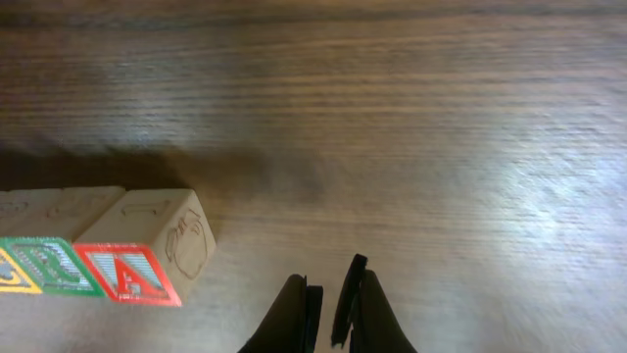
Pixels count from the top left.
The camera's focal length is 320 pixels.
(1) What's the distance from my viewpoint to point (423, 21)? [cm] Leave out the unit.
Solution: 8.0
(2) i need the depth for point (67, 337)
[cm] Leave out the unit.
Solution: 21.3
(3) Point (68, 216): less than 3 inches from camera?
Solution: No.
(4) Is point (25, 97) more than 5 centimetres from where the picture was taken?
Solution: Yes.
